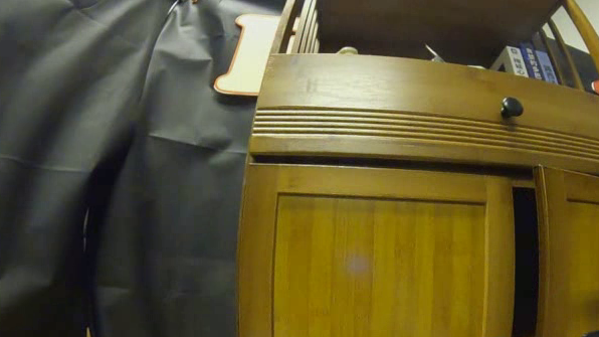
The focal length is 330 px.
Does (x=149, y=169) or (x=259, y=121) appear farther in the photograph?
(x=149, y=169)

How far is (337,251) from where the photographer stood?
0.279 metres

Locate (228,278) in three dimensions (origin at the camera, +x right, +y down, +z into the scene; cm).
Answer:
(-16.8, 26.9, 67.2)

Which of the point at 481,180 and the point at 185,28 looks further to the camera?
the point at 185,28

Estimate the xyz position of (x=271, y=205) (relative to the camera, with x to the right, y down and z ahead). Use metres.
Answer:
(-0.026, 0.038, 0.296)

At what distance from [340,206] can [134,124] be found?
22.94 inches

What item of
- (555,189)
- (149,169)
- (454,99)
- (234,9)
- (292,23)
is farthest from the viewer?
(234,9)

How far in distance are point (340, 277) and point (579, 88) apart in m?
0.620

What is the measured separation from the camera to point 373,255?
27.6 cm

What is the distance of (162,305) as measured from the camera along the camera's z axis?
0.614 meters

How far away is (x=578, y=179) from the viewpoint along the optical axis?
0.247 m

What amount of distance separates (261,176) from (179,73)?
642 mm

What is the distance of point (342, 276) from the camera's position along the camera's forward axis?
27.2 centimetres

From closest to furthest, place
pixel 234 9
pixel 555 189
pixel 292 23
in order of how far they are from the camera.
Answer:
pixel 555 189 < pixel 292 23 < pixel 234 9

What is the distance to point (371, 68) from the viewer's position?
344 mm

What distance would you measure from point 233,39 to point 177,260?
68.0 cm

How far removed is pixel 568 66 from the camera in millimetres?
480

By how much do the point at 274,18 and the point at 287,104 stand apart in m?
0.720

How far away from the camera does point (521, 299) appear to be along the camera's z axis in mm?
240

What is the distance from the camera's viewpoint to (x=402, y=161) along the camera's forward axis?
304 mm

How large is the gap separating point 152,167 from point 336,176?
54.4 cm

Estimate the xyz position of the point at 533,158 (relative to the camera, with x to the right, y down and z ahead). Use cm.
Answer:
(24.5, -2.2, 27.7)
